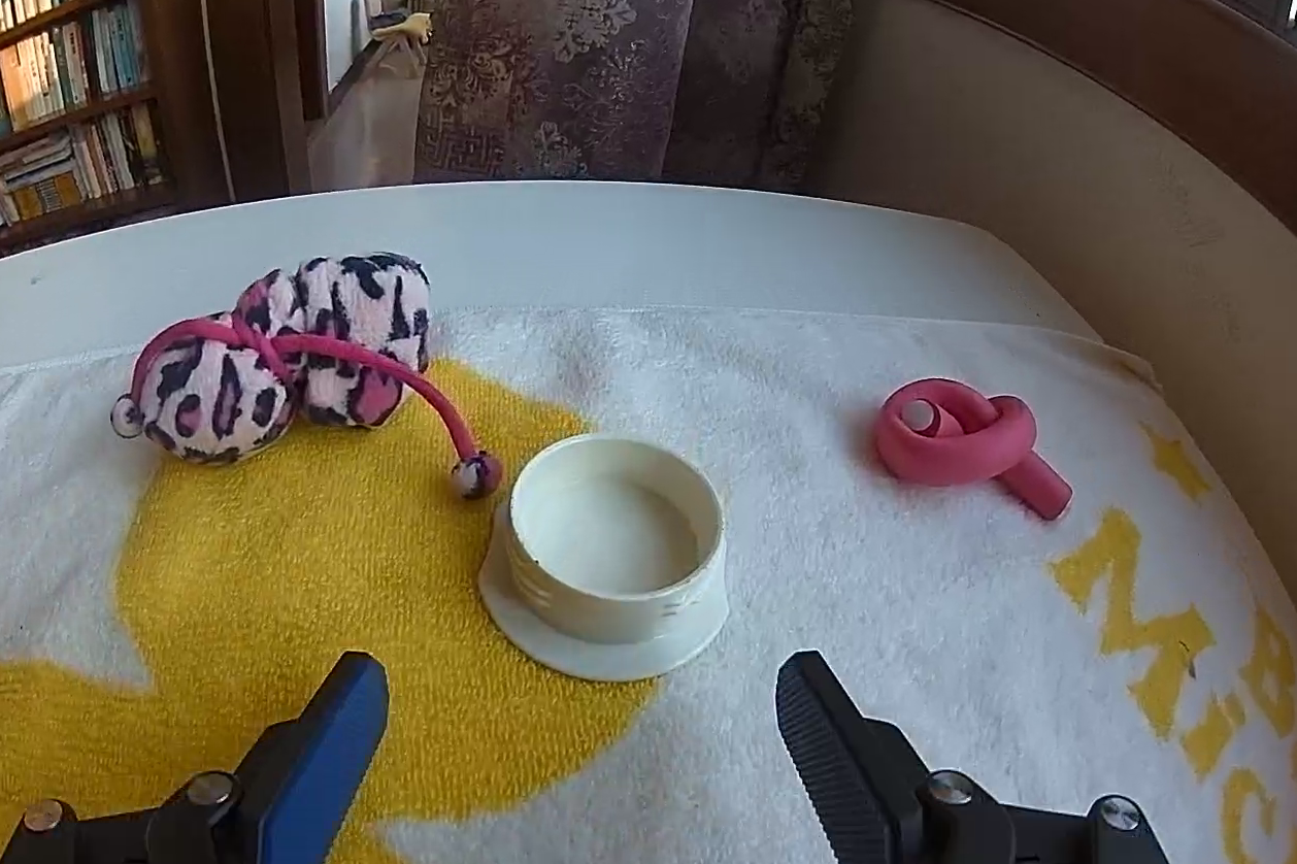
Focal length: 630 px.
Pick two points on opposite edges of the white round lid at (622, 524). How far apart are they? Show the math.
Physical size ~ 6.1 cm
Edge pixels: (579, 677), (646, 441)
Apparent size = sqrt((646 - 579)**2 + (677 - 441)**2) = 245 px
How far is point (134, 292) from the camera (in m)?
0.24
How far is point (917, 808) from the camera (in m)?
0.07
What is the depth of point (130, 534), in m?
0.15
